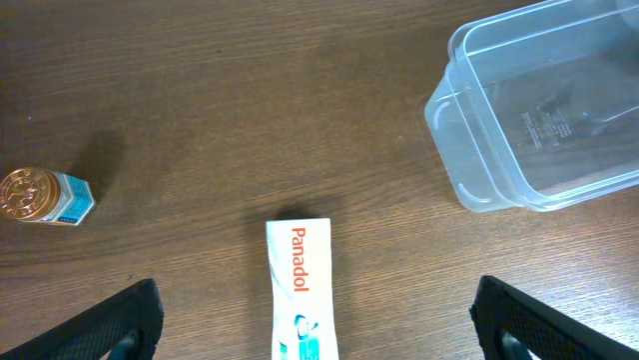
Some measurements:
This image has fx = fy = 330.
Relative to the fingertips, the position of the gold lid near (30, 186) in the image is higher.
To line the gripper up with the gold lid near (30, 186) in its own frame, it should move 0.21 metres left and 0.03 metres down.
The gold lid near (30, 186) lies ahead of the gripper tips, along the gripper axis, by 0.13 metres.
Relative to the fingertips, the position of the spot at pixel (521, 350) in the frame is lower.
